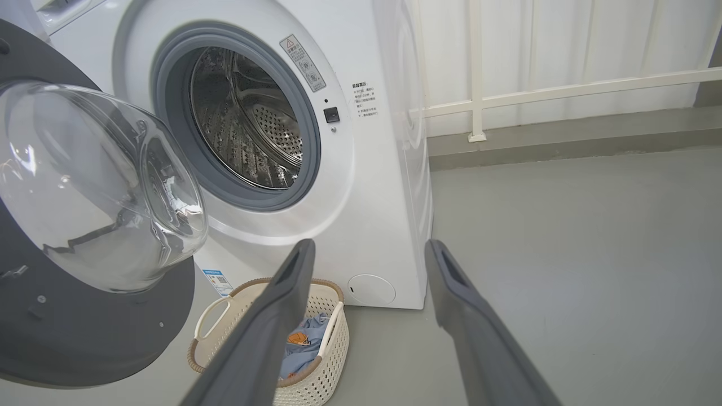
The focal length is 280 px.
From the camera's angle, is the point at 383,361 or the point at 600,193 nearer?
the point at 383,361

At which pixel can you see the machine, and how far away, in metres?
(372, 214), 0.457 metres

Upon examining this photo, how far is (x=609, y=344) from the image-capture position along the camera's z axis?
1.474ft

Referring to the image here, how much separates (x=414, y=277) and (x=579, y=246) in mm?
425

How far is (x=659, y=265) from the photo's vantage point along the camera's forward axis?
54.1 centimetres

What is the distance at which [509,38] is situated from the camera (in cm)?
92.8

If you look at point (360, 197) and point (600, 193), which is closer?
point (360, 197)

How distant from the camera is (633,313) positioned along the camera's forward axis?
48.0cm

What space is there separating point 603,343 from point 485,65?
0.901m

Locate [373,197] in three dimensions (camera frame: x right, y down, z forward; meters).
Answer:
(0.021, -0.005, 0.440)

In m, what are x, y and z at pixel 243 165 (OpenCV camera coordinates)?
(-0.309, -0.093, 0.742)

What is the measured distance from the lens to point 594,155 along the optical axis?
0.927 m

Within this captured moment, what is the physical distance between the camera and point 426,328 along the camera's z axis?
55.8 centimetres

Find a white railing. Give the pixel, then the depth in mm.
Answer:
(564, 91), 934 mm

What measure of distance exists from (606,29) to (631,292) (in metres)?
0.807

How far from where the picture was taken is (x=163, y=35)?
1.332 ft

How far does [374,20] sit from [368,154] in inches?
6.43

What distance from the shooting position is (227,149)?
71.7 cm

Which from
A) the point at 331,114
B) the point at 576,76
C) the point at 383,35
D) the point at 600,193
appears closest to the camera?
the point at 383,35
